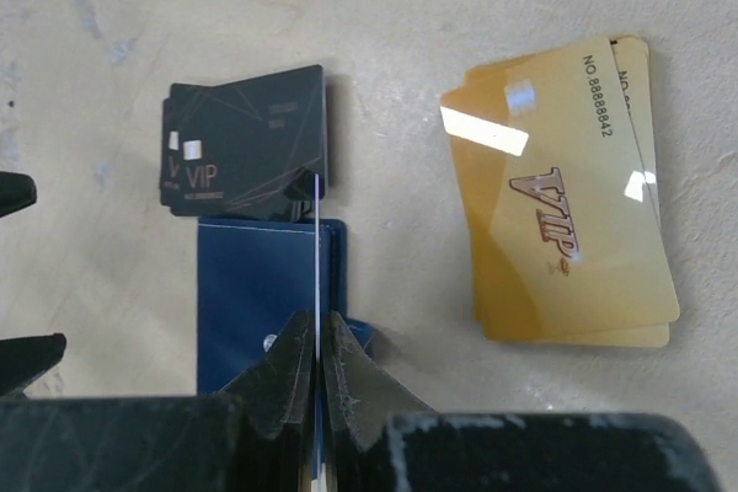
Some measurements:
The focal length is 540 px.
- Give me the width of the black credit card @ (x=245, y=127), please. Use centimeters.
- 6.0 centimeters
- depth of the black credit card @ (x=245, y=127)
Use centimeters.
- 23.3 centimeters
